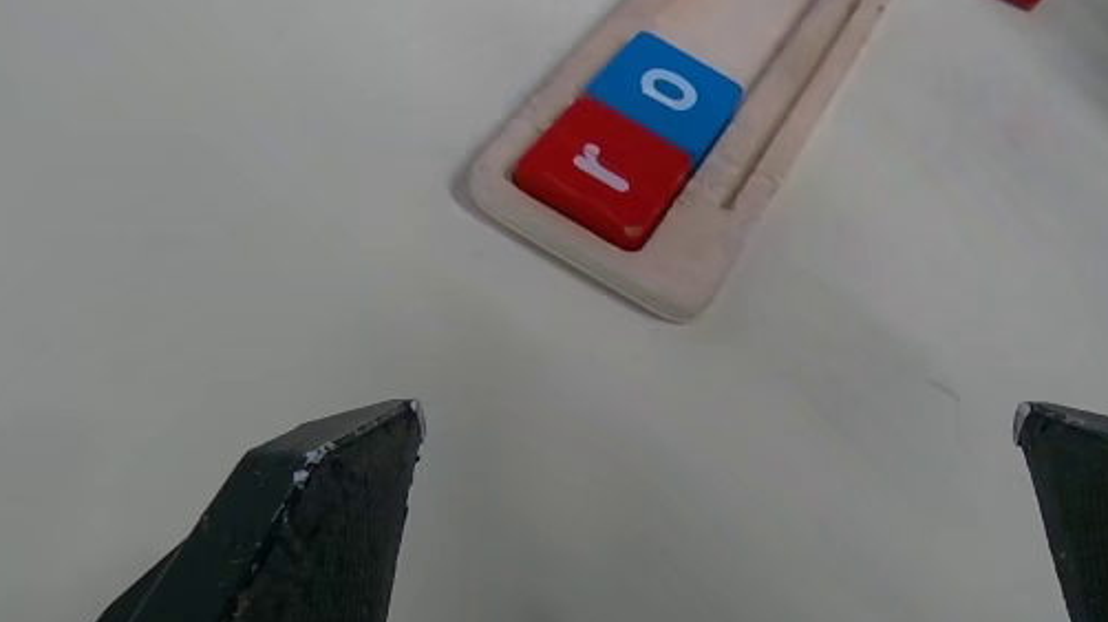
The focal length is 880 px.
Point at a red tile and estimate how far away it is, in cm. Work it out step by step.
Location: (601, 168)
Opposite edges: (543, 135), (668, 209)
Apparent span = sqrt((668 - 543)^2 + (209 - 135)^2) = 145 px
Physical span ≈ 3.2 cm
Distance = focal length * physical span / apparent span = 880 * 3.2 / 145 = 19.4 cm
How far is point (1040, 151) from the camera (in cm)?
24.6
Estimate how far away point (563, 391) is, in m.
0.167
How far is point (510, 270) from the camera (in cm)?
17.8
